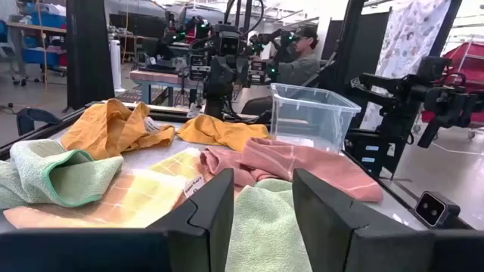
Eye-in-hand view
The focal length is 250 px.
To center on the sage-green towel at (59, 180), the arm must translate left.
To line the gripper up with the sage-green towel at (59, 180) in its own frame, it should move 27 centimetres to the left and 11 centimetres down.
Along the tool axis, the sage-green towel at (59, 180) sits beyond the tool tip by 20 centimetres.
